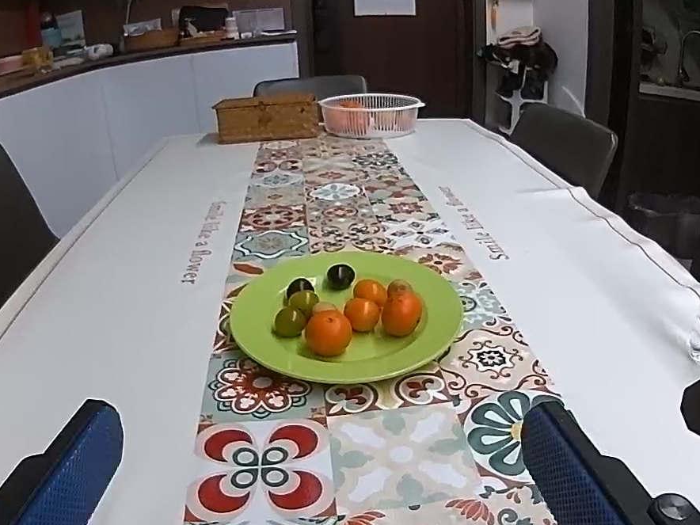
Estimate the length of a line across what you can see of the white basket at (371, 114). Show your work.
Physical size ≈ 23.9 cm
Edge pixels: (321, 116), (417, 116)
Size in the image = 417 − 321 = 96 px
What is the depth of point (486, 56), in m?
2.21
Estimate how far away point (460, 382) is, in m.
0.38
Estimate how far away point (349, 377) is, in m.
0.37
